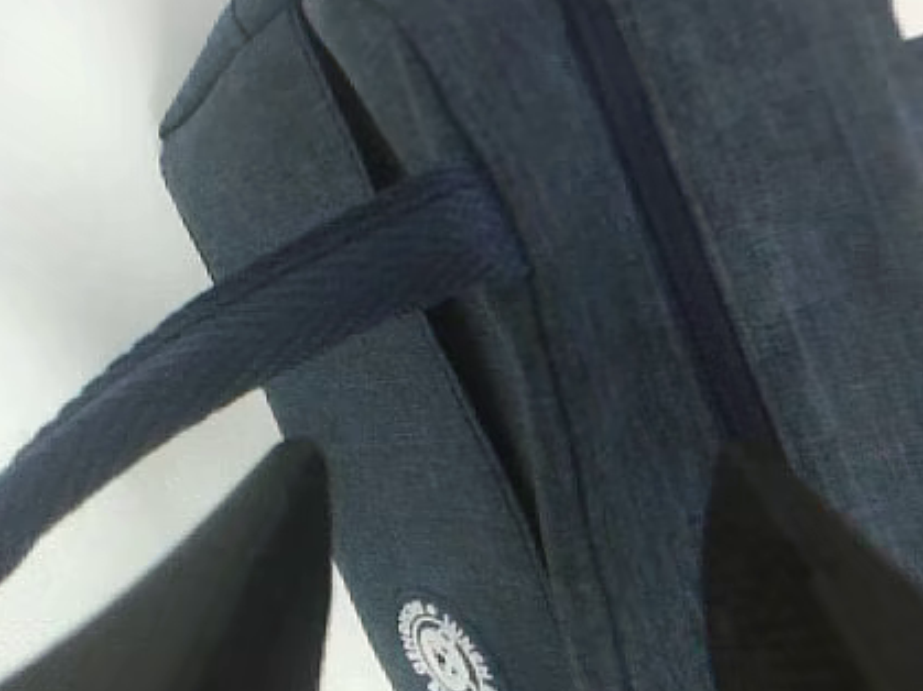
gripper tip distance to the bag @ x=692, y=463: 61 millimetres.
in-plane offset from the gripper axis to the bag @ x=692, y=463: Right: 28 millimetres, down: 21 millimetres.
